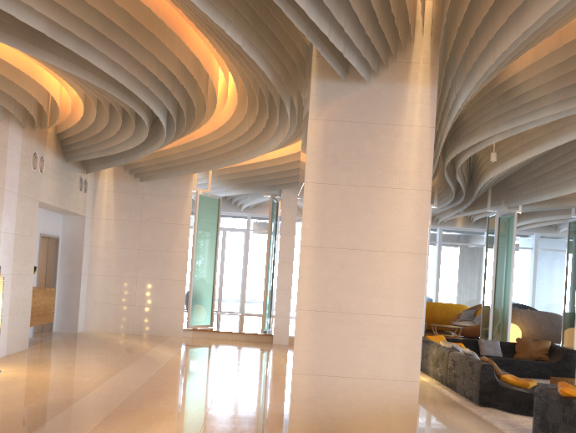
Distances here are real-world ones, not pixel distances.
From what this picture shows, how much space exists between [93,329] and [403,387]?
36.7ft

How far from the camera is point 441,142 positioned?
35.3 ft

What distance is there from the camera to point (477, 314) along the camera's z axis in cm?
2051

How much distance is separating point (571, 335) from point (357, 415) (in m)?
12.0

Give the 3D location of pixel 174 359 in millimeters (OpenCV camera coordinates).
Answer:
(-1951, 2469, 12605)

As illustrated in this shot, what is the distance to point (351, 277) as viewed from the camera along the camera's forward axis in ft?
23.8

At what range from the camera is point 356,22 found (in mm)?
6433

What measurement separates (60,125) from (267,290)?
6.29m

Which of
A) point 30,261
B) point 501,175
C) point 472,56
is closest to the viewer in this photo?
point 472,56

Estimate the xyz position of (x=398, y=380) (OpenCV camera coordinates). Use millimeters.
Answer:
(1080, 1603, 7190)

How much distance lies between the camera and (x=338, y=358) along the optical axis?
718cm

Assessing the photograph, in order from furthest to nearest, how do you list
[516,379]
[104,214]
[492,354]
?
[104,214] > [492,354] > [516,379]

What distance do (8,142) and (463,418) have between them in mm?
7719

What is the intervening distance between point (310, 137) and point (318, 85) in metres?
0.52

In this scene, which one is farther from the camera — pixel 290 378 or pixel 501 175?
pixel 501 175

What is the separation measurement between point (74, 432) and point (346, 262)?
303 cm

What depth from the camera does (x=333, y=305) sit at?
7.22 meters

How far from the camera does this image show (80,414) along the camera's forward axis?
7528mm

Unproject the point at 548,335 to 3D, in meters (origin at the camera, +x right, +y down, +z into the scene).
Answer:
(6.88, 3.14, 19.61)

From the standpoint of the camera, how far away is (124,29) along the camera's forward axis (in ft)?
22.8

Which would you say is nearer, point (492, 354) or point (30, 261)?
point (30, 261)

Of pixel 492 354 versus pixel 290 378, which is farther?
pixel 492 354

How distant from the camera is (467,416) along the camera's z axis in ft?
29.6
